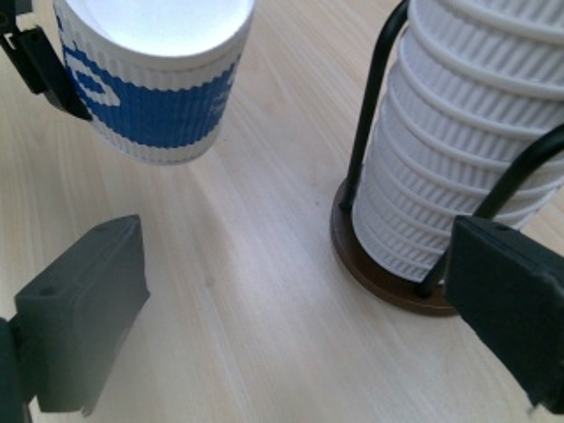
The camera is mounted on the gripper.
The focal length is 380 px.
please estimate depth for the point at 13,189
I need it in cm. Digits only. 25.6
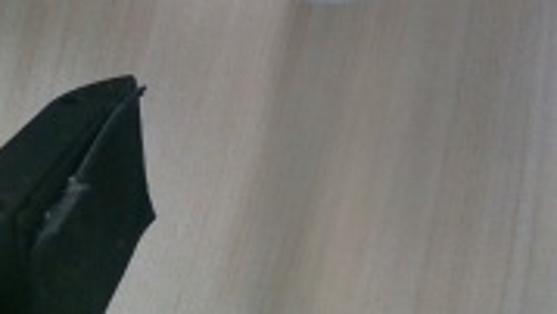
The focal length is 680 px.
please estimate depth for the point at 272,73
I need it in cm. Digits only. 17.4
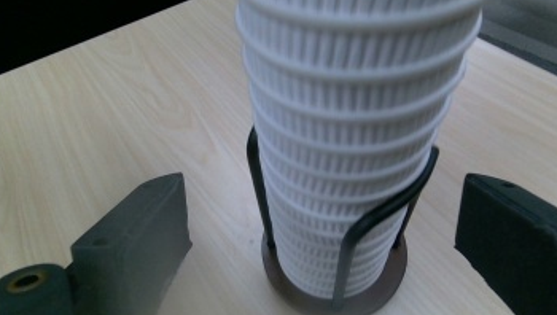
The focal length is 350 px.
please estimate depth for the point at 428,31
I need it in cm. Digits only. 8.7
